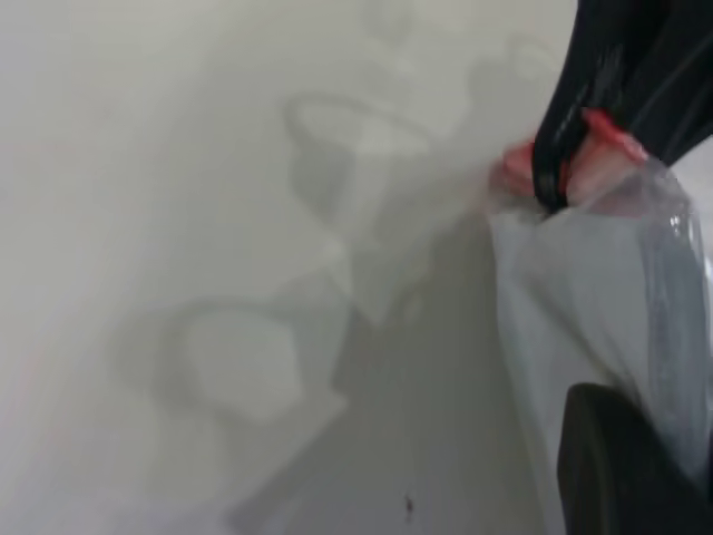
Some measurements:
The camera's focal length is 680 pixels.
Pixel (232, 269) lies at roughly 263 mm from the camera.
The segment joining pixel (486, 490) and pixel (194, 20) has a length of 264 mm.
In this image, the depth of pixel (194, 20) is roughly 347 mm.
